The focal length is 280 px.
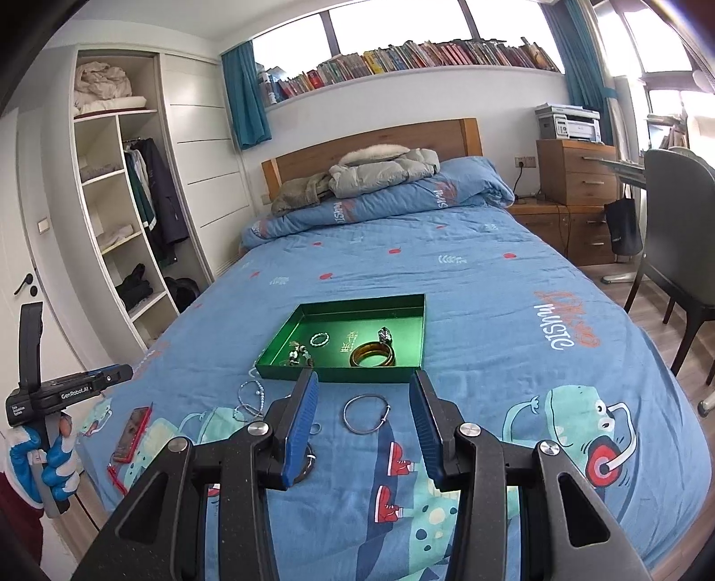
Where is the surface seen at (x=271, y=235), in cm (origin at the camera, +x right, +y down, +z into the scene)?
(-53.9, -40.6, 150.6)

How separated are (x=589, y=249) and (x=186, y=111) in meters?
2.839

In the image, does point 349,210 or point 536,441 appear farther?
point 349,210

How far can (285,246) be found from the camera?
1.312 meters

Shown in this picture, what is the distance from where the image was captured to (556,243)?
4.607 ft

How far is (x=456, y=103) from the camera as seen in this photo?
1424mm

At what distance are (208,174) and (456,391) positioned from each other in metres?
1.931

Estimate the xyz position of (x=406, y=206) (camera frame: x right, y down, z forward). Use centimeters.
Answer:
(22.0, -51.0, 134.8)

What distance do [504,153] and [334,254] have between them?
4.897 feet

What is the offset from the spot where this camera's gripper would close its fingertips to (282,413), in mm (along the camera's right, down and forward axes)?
(-28, -1, -47)

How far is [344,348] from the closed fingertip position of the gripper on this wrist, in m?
0.391

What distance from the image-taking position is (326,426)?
369 millimetres

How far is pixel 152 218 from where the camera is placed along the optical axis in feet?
3.834

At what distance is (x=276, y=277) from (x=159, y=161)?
46.93 inches

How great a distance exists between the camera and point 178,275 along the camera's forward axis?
158.1 cm

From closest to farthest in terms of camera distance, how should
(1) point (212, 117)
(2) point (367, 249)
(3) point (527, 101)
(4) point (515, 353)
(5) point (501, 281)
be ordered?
1. (4) point (515, 353)
2. (5) point (501, 281)
3. (2) point (367, 249)
4. (3) point (527, 101)
5. (1) point (212, 117)

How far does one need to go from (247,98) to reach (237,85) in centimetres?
18.3

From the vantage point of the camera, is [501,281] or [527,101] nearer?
[501,281]

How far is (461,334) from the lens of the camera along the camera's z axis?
0.477 m

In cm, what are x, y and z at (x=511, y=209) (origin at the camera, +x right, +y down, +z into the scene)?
(87.1, -56.6, 139.4)

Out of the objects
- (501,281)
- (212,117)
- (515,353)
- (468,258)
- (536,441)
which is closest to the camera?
(536,441)

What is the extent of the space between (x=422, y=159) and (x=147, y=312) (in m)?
1.910

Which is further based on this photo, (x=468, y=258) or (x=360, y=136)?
(x=360, y=136)

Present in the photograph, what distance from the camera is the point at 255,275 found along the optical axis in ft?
3.383

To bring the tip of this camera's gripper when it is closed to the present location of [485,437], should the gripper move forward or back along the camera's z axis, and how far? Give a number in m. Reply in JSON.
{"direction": "back", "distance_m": 0.062}

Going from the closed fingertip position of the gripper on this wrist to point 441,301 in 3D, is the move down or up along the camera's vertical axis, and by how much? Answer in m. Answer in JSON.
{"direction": "up", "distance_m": 0.045}

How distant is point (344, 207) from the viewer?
4.609 feet
